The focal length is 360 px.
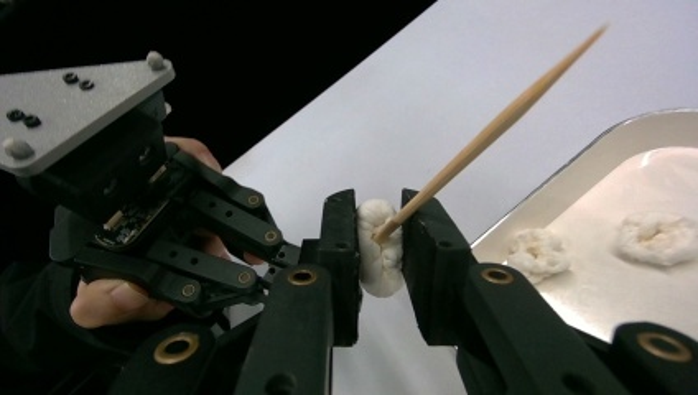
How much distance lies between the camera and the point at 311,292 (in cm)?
6.5

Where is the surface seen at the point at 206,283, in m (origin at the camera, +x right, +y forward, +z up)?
(-0.061, 0.154, -0.037)

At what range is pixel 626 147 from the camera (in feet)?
0.571

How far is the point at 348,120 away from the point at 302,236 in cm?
14.9

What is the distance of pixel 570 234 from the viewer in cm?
16.8

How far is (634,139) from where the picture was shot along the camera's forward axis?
172 millimetres

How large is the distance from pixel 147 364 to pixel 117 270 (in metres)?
0.115

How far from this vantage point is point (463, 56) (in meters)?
0.335

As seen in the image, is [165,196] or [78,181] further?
[165,196]

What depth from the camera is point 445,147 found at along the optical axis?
0.263 metres

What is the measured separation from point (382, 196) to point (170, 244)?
15.2 cm

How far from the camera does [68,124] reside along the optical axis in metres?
0.112

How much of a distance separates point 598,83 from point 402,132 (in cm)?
14.0

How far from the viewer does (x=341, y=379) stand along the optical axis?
18.6 centimetres

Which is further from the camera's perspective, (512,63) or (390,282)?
(512,63)

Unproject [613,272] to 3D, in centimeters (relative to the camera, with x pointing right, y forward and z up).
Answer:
(11.0, 14.8, -3.1)

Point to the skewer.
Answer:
(496, 125)

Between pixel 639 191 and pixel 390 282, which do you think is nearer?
pixel 390 282
